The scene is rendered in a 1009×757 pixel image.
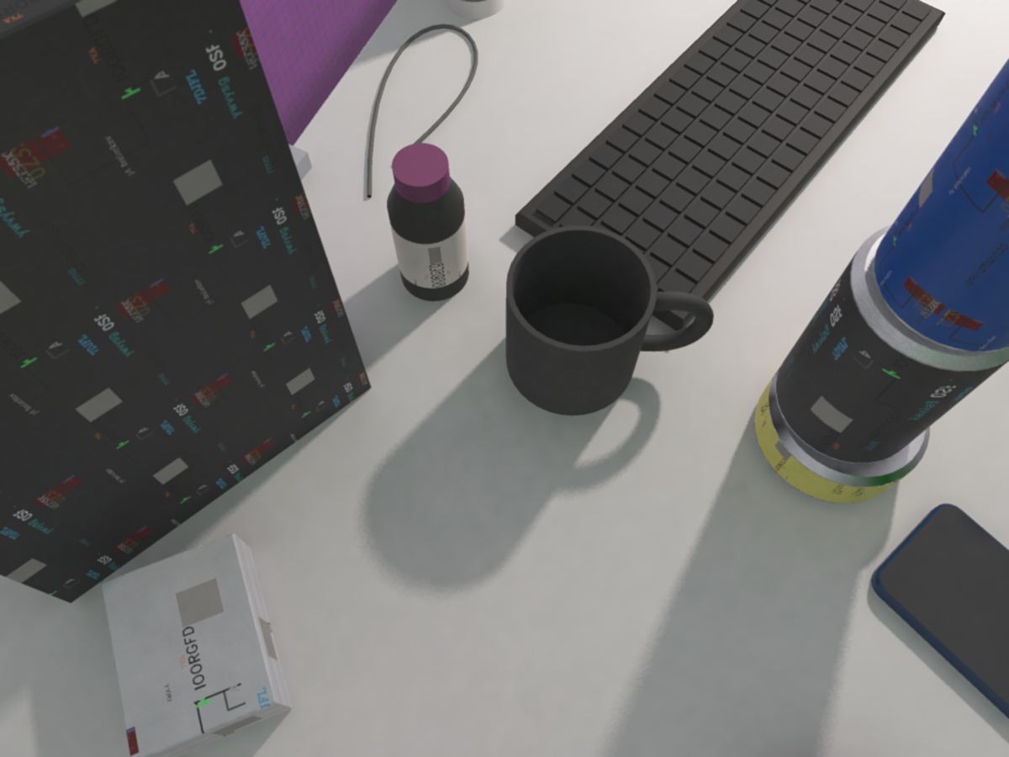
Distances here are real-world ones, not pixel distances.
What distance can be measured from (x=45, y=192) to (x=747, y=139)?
0.436m

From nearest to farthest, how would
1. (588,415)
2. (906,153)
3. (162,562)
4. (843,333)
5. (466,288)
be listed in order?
(843,333) < (162,562) < (588,415) < (466,288) < (906,153)

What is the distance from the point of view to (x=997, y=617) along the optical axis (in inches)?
15.39

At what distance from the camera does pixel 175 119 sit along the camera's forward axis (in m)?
0.244

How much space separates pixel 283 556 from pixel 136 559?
0.078 m

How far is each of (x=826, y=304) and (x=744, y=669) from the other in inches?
7.23

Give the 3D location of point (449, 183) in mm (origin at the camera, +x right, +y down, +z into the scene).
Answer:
(-30, -105, 418)

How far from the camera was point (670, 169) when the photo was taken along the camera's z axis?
1.686 ft

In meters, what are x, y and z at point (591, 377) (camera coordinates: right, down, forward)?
(0.046, -0.001, 0.409)

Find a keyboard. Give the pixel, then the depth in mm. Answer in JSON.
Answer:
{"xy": [731, 134], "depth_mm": 528}

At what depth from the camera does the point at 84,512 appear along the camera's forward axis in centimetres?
35.5

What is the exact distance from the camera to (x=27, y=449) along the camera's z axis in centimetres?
30.2

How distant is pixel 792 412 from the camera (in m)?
0.397

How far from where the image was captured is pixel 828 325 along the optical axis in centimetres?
34.6

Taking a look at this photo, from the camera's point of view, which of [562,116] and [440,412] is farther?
[562,116]

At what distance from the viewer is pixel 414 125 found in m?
0.555

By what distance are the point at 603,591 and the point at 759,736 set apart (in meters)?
0.099

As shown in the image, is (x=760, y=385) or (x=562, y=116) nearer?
(x=760, y=385)

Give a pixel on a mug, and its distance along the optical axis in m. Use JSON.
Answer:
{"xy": [586, 309], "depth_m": 0.480}
